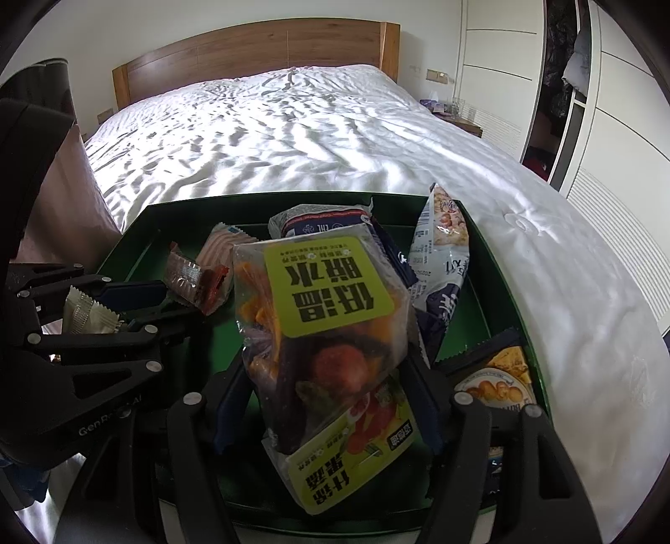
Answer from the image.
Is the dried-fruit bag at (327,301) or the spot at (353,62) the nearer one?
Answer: The dried-fruit bag at (327,301)
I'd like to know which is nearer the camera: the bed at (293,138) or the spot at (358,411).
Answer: The spot at (358,411)
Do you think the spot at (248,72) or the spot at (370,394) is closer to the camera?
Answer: The spot at (370,394)
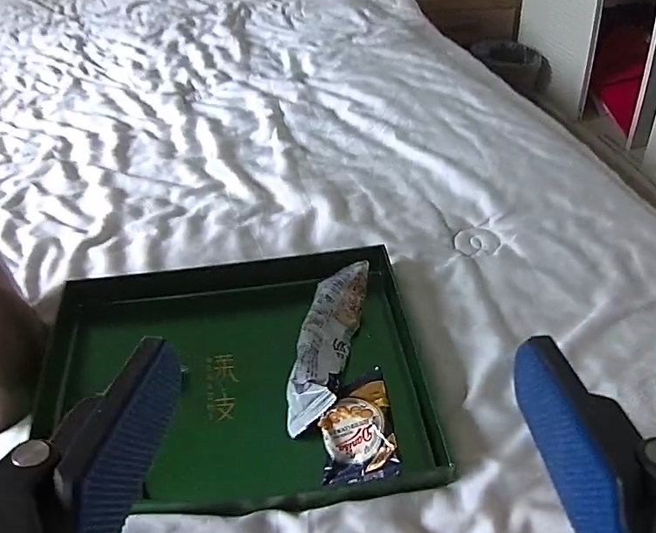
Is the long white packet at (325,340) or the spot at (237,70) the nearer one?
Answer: The long white packet at (325,340)
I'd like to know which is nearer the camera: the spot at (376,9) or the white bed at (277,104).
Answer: The white bed at (277,104)
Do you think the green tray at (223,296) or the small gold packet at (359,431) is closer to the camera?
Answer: The small gold packet
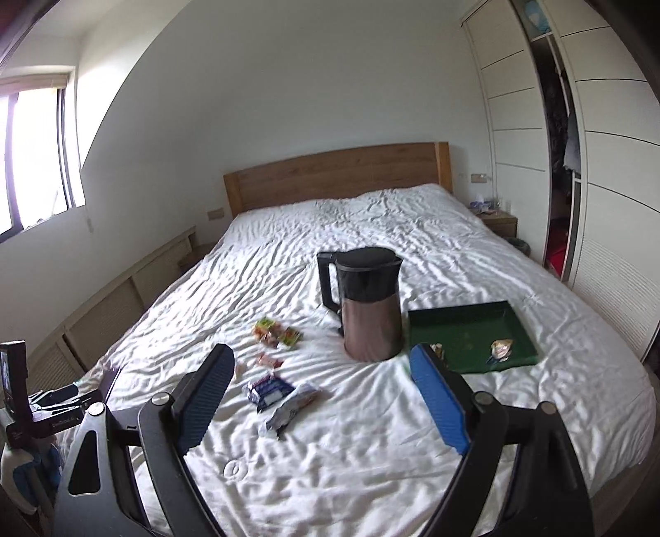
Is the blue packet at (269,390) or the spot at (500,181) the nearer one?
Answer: The blue packet at (269,390)
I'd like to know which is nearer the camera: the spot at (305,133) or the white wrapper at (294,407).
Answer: The white wrapper at (294,407)
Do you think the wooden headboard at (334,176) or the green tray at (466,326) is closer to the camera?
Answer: The green tray
